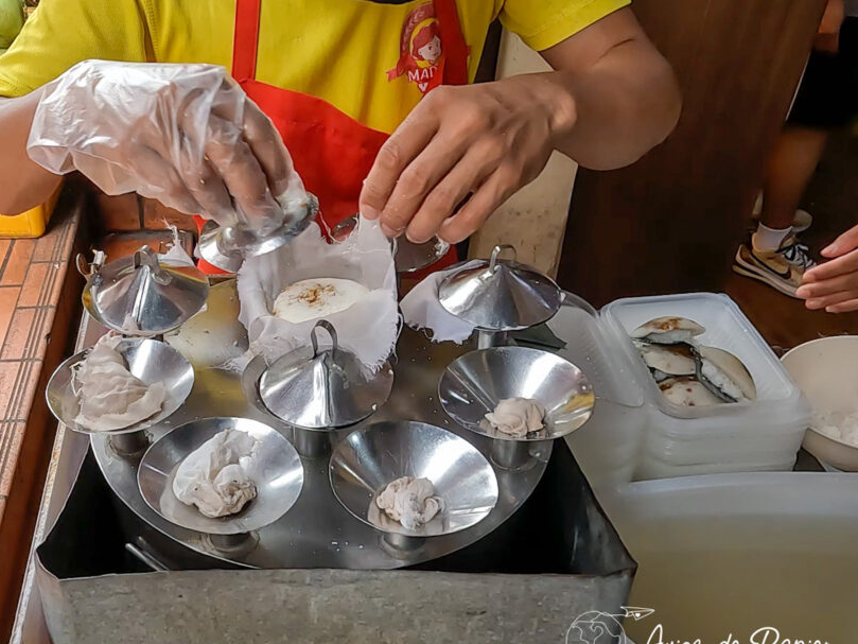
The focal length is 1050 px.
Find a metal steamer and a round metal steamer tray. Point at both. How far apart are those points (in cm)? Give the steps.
Metal steamer: at (321, 427), depth ≈ 71.7 cm
Round metal steamer tray: at (317, 502), depth ≈ 72.9 cm
Difference across the image ≈ 5.3 cm
Depth difference = 72.9 − 71.7 = 1.2 cm
Total distance = √(difference across the image² + depth difference²) = √(5.3² + 1.2²) = 5.4 cm
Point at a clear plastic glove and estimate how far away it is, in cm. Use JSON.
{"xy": [168, 139], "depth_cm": 69.6}
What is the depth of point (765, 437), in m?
0.847
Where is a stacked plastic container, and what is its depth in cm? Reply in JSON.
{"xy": [712, 423], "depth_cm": 83.2}
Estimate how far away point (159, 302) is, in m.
0.840
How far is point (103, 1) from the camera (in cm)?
89.1
